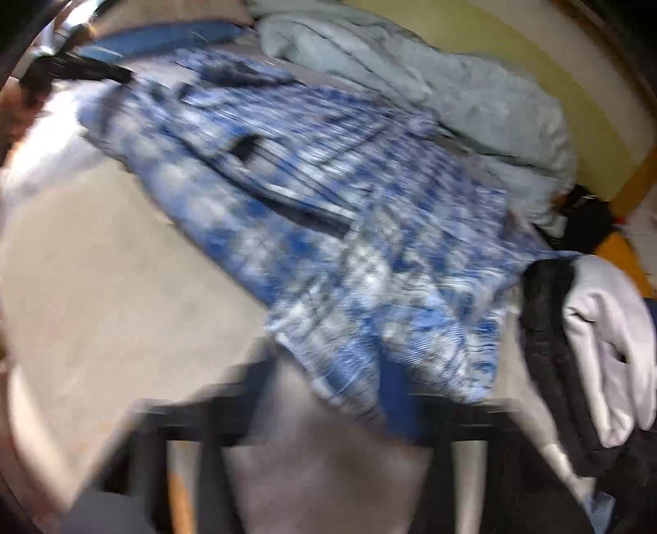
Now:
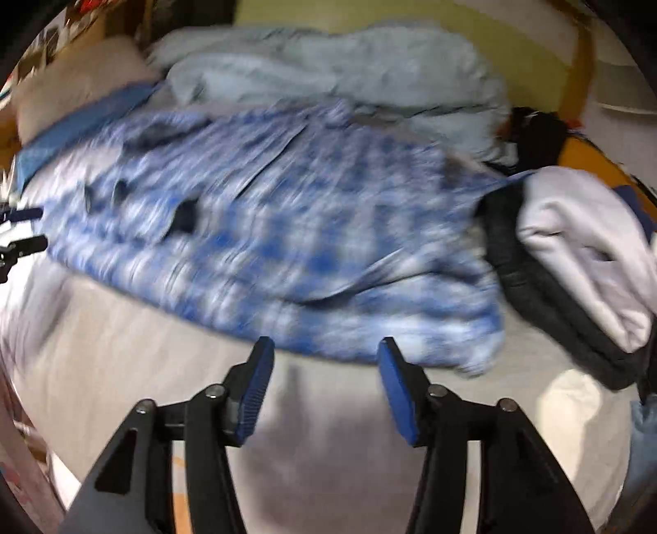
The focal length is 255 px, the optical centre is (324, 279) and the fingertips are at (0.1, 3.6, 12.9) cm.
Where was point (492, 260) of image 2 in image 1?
[526, 322]
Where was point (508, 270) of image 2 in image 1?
[542, 338]
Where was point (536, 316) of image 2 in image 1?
[545, 388]
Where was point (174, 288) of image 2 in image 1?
[210, 212]
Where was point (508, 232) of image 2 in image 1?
[550, 303]
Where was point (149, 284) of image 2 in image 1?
[186, 196]
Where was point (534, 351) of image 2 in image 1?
[531, 417]
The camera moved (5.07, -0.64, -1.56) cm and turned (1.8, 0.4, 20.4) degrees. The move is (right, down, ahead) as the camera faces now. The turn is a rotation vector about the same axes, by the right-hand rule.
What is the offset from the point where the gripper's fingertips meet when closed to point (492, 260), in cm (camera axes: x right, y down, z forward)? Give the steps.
Match in image 1: (526, 322)
Lens distortion: too large to triangulate
Depth by eye ≈ 24.3 cm
Right of the camera ≈ 19.1 cm
Down from the camera ≈ -2.1 cm
Offset = (right, down, depth) − fingertips = (19.1, -2.1, 24.3) − (0.1, 3.6, 12.9) = (19.0, -5.7, 11.4) cm
Is that point where the fingertips would close? no
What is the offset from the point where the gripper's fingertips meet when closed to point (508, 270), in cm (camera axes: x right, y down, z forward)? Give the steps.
Match in image 1: (542, 338)
Lens distortion: too large to triangulate
Depth by eye ≈ 21.7 cm
Right of the camera ≈ 19.5 cm
Down from the camera ≈ -0.9 cm
Offset = (right, down, depth) − fingertips = (19.5, -0.9, 21.7) − (0.1, 3.6, 12.9) = (19.4, -4.5, 8.8) cm
Is that point where the fingertips would close? no
